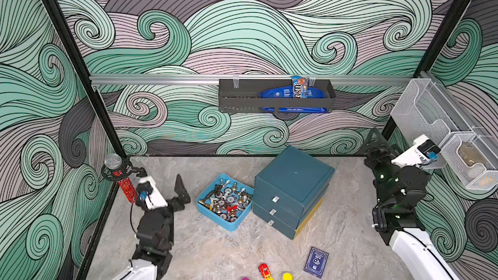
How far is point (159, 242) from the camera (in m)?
0.635
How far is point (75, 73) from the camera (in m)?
0.934
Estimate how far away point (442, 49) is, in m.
0.867
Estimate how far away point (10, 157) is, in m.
0.658
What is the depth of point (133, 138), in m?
1.205
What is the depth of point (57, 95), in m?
0.837
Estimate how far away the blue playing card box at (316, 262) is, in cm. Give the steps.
Edge pixels: (312, 275), (319, 249)
True size ≈ 9.2 cm
Size in the image = √((319 - 312)² + (275 - 249)²) = 27 px
Focal length ≈ 260 px
Depth = focal length · true size / size in the image = 260 · 9.2 / 27 = 88.6 cm
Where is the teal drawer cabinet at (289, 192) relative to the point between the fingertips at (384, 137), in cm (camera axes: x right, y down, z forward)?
-23.8, 15.5, 10.1
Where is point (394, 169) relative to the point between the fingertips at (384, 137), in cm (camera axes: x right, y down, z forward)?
-2.1, 9.0, -7.9
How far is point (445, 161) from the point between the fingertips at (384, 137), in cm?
18.3
